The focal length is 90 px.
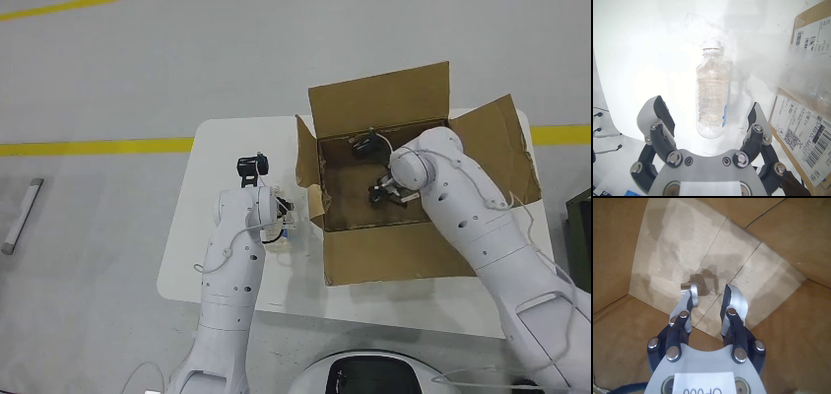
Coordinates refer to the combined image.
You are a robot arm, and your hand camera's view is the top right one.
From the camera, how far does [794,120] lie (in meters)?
0.139

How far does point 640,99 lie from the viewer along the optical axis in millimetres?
246

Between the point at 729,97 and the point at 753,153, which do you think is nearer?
the point at 753,153

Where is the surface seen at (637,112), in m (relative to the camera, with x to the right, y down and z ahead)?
(-0.223, 0.043, 0.267)

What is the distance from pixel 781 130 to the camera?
16.6cm

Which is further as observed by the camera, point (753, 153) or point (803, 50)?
point (803, 50)

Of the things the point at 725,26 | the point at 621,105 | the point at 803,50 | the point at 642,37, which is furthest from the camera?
the point at 621,105

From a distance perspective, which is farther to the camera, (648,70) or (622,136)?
(622,136)

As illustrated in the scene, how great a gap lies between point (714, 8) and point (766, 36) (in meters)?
0.108

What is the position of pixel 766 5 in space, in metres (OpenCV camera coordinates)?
(0.100, -0.163, 0.138)

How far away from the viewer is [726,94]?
0.166 m

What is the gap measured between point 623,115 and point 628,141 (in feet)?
5.011

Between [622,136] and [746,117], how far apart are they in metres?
1.848

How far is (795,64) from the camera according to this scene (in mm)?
145

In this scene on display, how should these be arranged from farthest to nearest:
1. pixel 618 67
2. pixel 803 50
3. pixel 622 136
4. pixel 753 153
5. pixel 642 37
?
pixel 622 136, pixel 618 67, pixel 642 37, pixel 803 50, pixel 753 153

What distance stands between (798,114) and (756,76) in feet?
0.316

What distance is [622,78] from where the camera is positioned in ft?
0.750

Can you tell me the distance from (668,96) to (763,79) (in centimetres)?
22.9

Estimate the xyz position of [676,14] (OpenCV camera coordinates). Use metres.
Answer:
(-0.063, -0.161, 0.160)

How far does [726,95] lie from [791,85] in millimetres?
120

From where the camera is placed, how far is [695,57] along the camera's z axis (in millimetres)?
186

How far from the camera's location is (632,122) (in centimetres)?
28.5

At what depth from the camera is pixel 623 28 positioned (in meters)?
0.178
